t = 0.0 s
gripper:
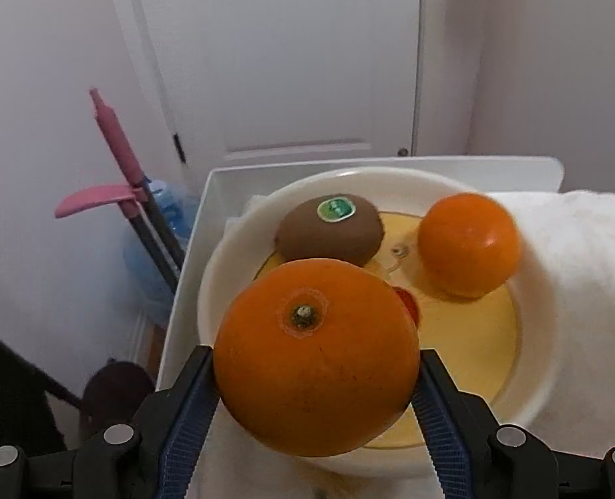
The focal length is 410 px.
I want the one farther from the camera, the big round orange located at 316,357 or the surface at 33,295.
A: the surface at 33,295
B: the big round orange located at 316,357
A: the surface at 33,295
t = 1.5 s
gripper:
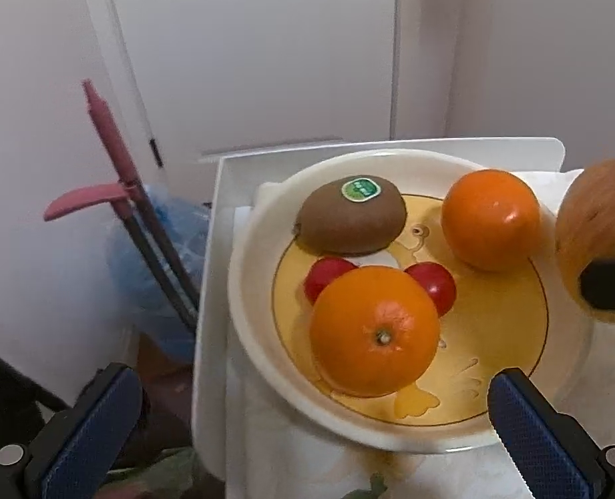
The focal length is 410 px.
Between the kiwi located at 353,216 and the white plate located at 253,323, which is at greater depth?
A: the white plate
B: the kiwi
B: the kiwi
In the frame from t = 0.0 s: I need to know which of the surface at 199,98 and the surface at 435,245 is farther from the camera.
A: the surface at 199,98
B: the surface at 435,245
A: the surface at 199,98
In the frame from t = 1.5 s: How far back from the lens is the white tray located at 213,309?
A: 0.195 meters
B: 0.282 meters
A: 0.195 meters
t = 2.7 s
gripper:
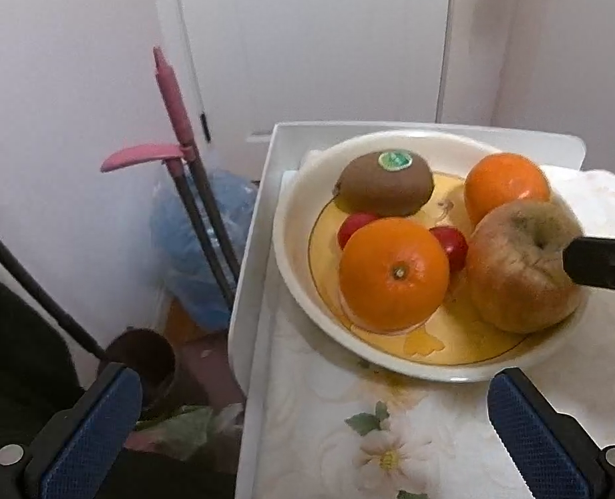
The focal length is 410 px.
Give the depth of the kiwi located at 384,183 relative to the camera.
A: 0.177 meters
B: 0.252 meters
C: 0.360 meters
B: 0.252 meters
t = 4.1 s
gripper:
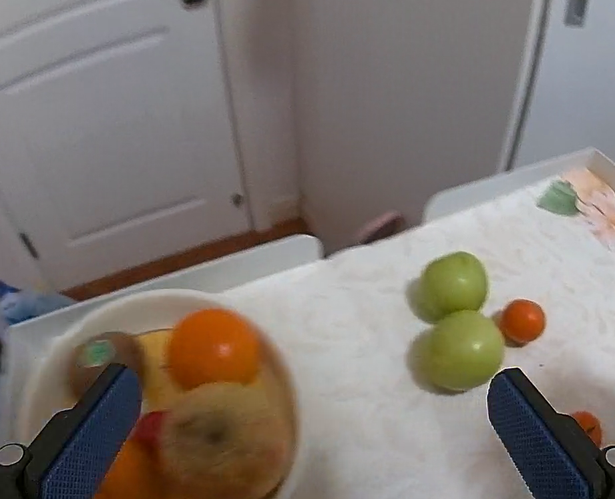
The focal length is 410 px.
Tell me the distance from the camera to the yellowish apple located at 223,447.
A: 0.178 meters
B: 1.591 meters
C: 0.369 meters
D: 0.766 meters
A: 0.178 meters
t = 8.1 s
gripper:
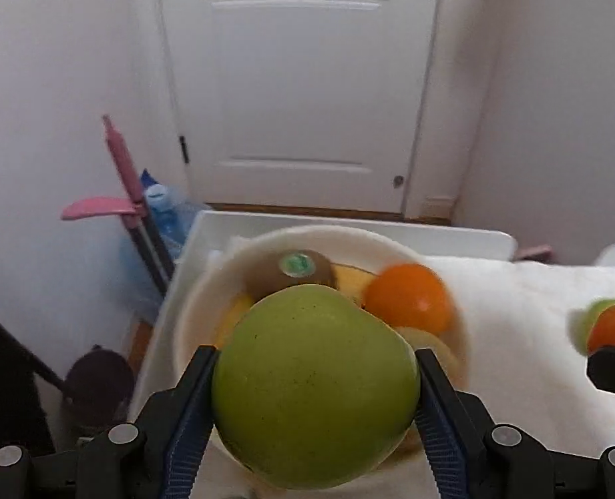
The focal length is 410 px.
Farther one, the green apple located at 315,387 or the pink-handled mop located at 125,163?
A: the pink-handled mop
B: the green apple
A: the pink-handled mop
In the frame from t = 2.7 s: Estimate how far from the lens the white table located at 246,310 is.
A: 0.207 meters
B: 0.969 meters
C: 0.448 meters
A: 0.207 meters
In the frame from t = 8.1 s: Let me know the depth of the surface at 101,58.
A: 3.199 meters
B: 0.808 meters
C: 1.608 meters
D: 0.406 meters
B: 0.808 meters
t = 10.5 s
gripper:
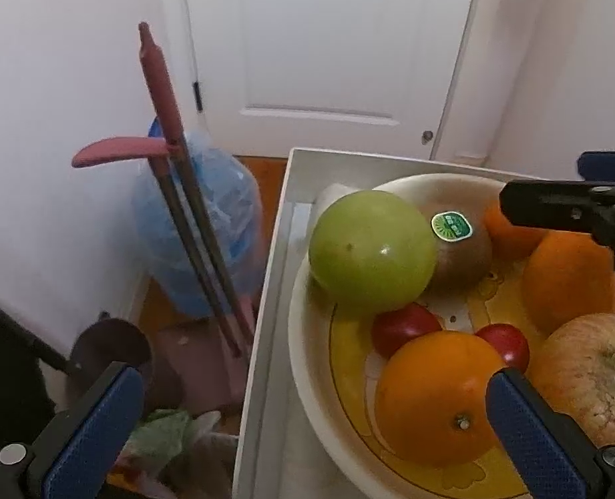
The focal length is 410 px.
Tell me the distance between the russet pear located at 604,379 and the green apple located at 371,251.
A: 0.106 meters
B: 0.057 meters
A: 0.106 meters
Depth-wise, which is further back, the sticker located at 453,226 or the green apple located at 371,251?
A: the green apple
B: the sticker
B: the sticker
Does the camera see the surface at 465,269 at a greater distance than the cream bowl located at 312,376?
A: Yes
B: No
A: Yes
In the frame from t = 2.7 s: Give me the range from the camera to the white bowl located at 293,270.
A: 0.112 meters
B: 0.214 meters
B: 0.214 meters
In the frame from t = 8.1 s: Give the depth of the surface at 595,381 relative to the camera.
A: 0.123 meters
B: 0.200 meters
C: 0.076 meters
A: 0.123 meters
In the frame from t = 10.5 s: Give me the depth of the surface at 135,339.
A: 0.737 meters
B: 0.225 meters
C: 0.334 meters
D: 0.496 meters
A: 0.737 meters
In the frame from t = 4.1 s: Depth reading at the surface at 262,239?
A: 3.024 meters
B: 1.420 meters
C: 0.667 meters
B: 1.420 meters
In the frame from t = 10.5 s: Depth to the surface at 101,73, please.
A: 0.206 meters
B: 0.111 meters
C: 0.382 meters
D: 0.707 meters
D: 0.707 meters
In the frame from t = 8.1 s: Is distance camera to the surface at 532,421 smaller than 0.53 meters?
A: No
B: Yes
B: Yes
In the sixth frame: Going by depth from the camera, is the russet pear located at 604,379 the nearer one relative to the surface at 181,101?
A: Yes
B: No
A: Yes
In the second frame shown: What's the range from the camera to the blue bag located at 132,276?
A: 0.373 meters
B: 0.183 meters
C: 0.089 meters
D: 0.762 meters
D: 0.762 meters
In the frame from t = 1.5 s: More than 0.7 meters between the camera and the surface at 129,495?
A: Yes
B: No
B: No
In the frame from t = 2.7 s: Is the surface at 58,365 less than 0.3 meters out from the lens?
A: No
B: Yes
A: No
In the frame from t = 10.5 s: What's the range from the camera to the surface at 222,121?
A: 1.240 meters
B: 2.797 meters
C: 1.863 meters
A: 1.240 meters
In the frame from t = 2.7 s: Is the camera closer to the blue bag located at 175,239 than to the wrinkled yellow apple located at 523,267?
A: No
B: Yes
A: No
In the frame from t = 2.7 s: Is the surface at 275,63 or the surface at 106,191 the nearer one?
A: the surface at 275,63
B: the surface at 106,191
B: the surface at 106,191
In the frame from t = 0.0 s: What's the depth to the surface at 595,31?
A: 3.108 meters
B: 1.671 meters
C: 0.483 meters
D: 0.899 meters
C: 0.483 meters
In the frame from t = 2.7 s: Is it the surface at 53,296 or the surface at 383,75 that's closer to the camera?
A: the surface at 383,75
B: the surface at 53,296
B: the surface at 53,296
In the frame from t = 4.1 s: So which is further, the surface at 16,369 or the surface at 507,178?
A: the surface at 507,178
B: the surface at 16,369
A: the surface at 507,178
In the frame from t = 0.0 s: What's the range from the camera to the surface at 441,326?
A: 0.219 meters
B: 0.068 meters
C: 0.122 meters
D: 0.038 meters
A: 0.219 meters
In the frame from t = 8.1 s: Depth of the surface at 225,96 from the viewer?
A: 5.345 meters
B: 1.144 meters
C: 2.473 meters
B: 1.144 meters
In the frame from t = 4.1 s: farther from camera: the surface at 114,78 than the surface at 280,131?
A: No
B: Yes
A: No
